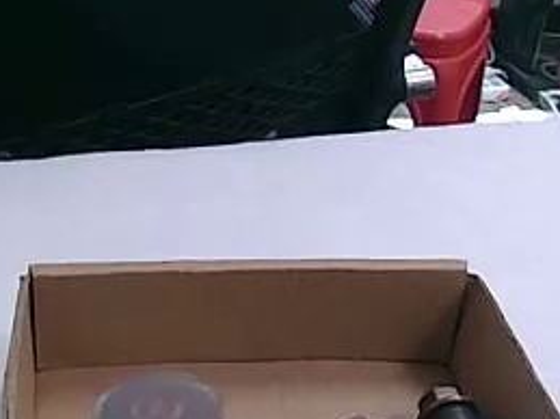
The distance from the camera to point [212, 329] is 37cm.
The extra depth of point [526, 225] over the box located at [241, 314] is 9cm.
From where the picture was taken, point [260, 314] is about 36cm away.
